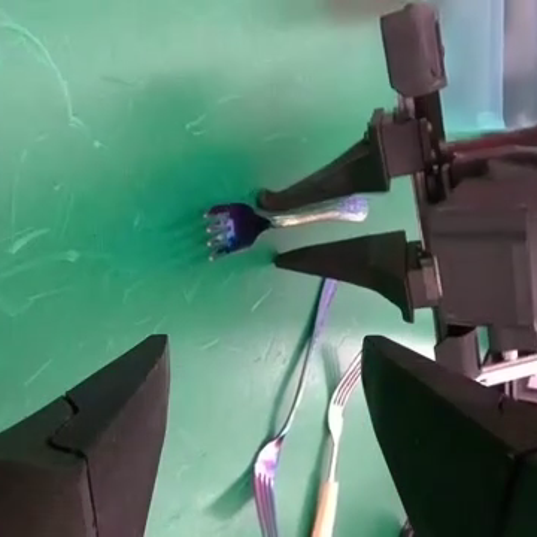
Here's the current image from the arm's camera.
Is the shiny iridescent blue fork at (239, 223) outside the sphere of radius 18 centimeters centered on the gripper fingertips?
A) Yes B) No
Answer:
B
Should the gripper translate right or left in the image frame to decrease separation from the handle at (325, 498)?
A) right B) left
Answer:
A
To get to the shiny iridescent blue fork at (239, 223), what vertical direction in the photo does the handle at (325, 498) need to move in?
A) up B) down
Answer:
A
